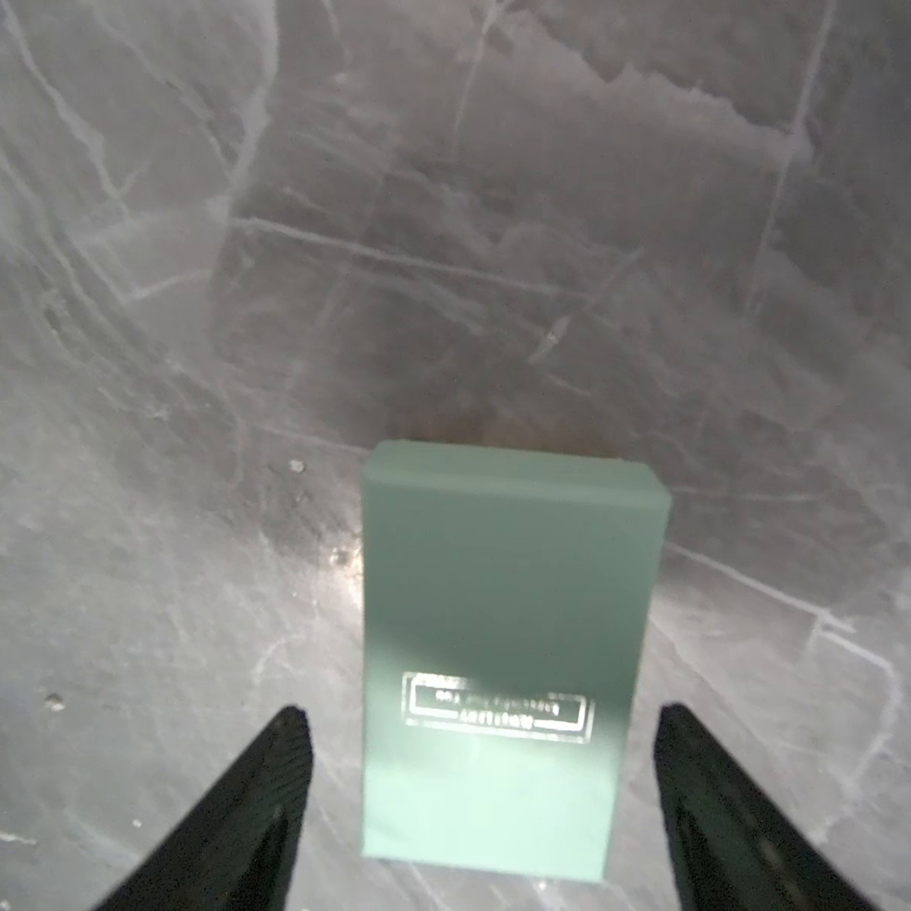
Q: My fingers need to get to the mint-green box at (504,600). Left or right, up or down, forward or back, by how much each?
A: 6 millimetres right; 26 millimetres up; 5 millimetres forward
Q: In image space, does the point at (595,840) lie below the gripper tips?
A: yes
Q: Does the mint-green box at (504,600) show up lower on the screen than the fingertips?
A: no
